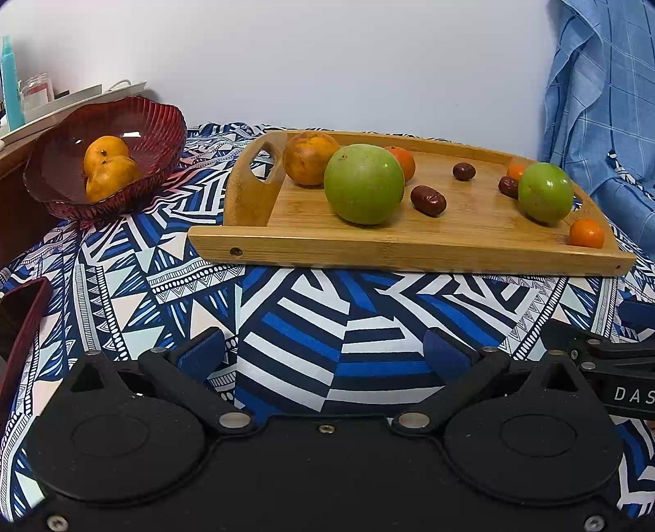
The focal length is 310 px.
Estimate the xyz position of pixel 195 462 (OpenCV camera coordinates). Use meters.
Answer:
(-0.024, 0.039, 0.044)

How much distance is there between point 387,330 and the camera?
16.0 centimetres

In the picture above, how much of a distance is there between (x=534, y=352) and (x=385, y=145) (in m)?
0.317

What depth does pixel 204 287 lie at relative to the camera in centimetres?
18.4

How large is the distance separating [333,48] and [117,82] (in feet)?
1.693

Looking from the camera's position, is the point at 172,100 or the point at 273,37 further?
the point at 172,100

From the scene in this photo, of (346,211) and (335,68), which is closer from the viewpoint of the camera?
(346,211)

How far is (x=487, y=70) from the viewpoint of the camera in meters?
0.515

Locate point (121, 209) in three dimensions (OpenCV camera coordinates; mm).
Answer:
(-212, -50, 264)

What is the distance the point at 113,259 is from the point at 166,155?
164mm

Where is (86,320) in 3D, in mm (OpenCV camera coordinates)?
(-151, 41, 147)

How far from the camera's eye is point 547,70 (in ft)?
1.594

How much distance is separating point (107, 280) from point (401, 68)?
2.054 feet

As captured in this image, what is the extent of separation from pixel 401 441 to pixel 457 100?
2.290 feet

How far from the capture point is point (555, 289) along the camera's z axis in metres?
0.183

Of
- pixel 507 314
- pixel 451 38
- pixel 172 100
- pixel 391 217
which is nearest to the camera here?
pixel 507 314

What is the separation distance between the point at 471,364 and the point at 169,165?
33.3cm

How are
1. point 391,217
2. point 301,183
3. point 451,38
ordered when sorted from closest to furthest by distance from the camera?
1. point 391,217
2. point 301,183
3. point 451,38

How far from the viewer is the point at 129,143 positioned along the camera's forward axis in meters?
0.327

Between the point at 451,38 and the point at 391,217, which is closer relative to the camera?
the point at 391,217

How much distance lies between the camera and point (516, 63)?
0.492m

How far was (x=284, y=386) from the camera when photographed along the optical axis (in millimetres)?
135

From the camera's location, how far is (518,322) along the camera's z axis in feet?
0.527
